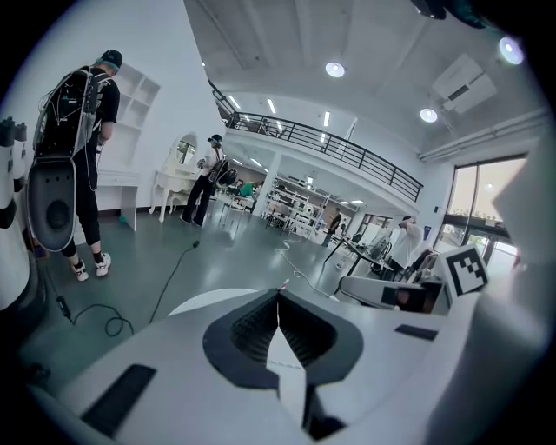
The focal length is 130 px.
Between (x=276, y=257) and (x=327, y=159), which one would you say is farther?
(x=327, y=159)

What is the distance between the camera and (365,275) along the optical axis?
10.424ft

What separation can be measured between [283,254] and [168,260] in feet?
6.52

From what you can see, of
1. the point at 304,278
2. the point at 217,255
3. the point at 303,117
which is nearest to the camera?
the point at 217,255

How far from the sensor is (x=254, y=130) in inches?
191.41

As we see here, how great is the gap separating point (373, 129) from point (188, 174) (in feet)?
20.92

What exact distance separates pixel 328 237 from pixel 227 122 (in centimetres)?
664.4

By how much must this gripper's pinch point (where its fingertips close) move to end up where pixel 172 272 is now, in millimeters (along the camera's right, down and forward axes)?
(-1051, 433, 955)

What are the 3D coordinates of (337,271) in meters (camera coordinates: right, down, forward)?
(1.426, 1.123, 2.826)

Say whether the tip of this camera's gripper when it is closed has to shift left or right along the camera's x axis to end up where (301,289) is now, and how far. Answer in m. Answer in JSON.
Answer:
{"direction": "right", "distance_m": 0.330}

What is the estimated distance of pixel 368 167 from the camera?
3.83m

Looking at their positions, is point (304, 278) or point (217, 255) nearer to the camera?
point (217, 255)

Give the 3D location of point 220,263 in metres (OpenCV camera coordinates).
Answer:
(-0.726, 0.512, 1.569)

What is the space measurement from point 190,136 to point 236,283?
2.67m

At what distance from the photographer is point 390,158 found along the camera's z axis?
3823 mm

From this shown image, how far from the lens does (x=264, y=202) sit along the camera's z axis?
181.96 inches

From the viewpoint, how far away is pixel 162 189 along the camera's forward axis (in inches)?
73.64

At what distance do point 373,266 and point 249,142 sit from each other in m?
6.19

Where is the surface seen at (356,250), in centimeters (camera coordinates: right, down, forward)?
(124.8, 42.0, 184.8)

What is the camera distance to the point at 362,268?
3.67 metres

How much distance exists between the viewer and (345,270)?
3.05 metres

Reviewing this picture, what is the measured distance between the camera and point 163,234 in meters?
1.52

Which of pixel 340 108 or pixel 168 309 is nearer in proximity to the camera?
pixel 168 309

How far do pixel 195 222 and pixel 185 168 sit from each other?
1086 millimetres

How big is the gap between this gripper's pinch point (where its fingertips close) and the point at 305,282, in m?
2.08

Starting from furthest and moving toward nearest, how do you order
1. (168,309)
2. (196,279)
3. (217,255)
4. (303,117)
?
(303,117)
(217,255)
(196,279)
(168,309)

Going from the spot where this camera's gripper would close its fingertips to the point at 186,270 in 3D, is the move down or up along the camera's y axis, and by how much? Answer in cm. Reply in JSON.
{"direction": "down", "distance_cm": 44.3}
